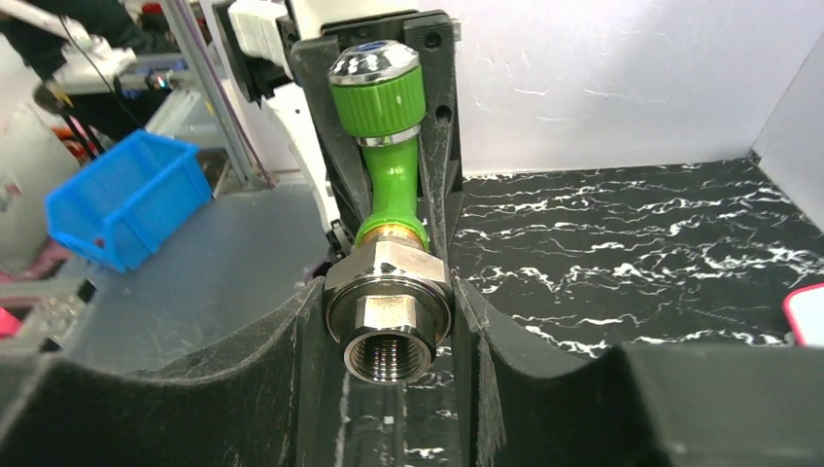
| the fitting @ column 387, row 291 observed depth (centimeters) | 11.9 |
